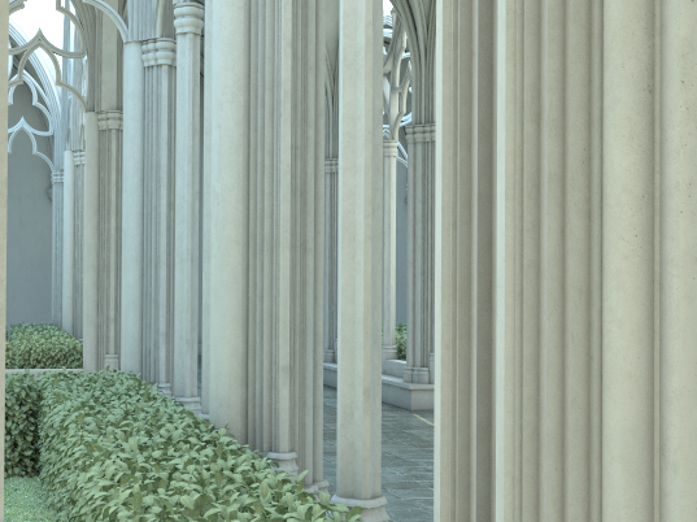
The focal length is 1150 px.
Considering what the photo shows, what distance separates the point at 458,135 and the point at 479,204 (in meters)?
0.21

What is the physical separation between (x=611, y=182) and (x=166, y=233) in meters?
8.34

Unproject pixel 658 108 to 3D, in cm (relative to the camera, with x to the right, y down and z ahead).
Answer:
(73, -36, 279)

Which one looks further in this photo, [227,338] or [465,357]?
[227,338]

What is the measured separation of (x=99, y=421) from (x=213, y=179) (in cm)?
154

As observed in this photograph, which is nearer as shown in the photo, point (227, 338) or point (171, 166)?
point (227, 338)

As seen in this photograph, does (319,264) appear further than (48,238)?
No

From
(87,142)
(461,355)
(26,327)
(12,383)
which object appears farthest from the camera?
(26,327)

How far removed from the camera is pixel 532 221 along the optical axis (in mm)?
2893

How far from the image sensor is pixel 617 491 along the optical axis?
9.12ft

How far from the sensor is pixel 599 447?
111 inches

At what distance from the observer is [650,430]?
2.78 meters

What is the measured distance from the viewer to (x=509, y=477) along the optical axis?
2.89 meters

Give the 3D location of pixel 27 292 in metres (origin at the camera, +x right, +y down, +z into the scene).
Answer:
(-7.74, 0.77, 27.29)

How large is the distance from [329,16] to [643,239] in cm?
1836

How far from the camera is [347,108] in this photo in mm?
5077

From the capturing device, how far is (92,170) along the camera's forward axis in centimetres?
1532

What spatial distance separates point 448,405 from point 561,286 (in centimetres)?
60

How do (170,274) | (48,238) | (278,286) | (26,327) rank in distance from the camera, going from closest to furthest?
(278,286) → (170,274) → (26,327) → (48,238)

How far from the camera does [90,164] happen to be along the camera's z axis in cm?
1533

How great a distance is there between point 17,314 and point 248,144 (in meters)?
22.0

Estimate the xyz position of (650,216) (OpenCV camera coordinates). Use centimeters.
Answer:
(71, -11, 279)

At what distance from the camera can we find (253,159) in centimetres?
651
